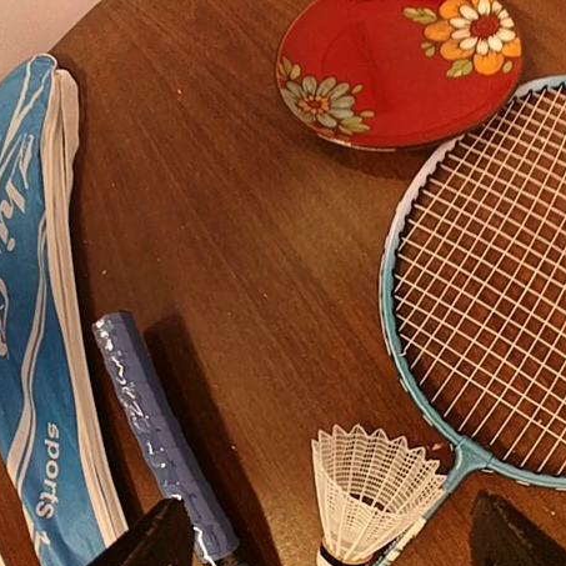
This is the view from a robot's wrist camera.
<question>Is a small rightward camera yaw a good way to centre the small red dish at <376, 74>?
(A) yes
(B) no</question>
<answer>A</answer>
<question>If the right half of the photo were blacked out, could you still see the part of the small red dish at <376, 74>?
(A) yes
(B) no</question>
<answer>B</answer>
